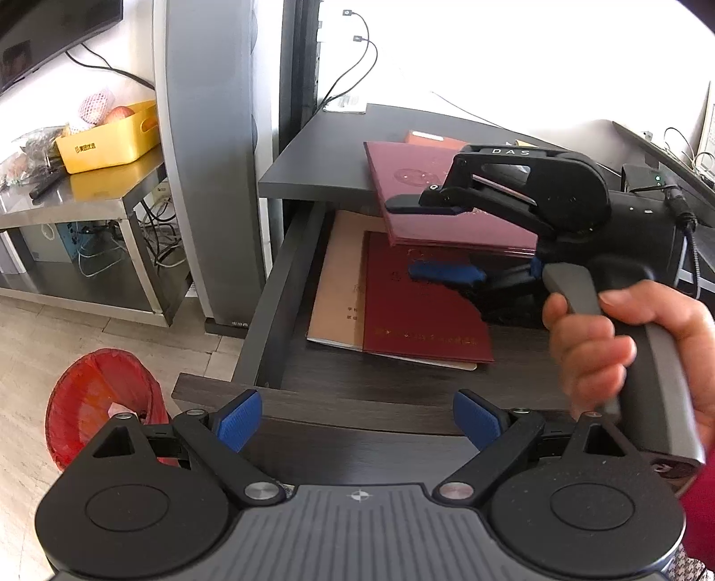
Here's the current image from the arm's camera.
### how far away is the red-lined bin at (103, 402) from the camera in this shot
Around 21.1 in.

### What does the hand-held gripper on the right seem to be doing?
It seems to be holding a maroon folder above an open drawer, either putting it in or taking it out.

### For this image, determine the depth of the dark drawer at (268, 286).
Its depth is about 11.0 in.

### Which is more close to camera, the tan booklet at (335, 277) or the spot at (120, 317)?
Closer: the tan booklet at (335, 277)

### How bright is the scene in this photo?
Bright and well lit

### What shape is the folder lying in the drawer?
It is a flat rectangle.

